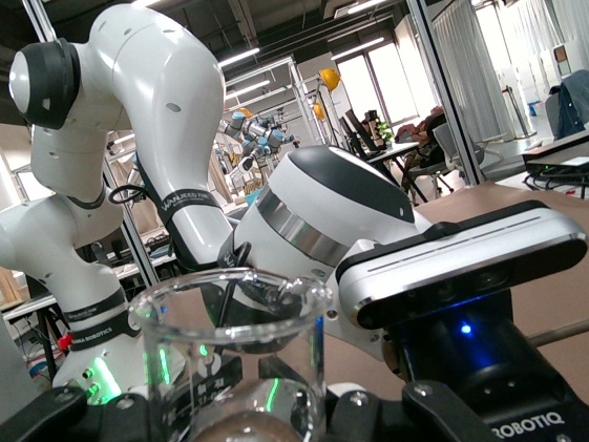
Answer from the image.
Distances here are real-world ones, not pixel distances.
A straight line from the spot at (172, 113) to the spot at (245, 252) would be 20 cm long.
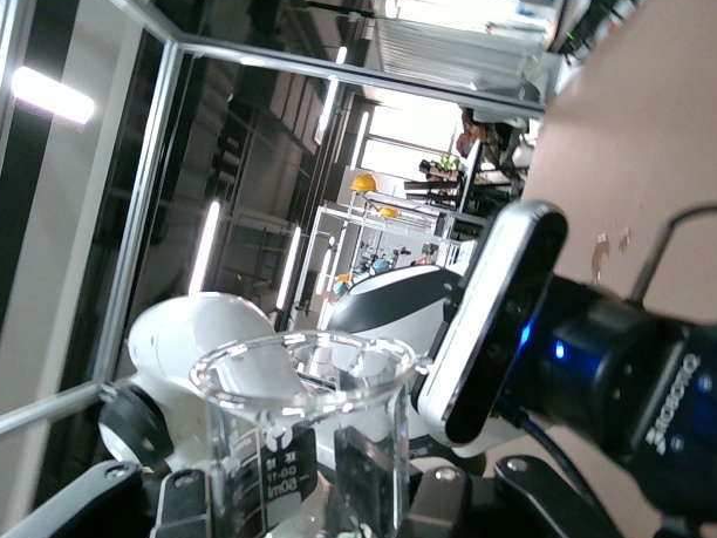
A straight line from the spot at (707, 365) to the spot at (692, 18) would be 64 cm long.
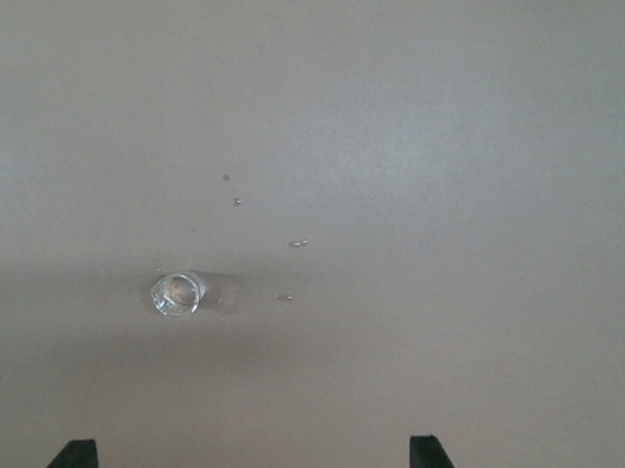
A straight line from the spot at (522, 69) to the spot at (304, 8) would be 27 cm long.
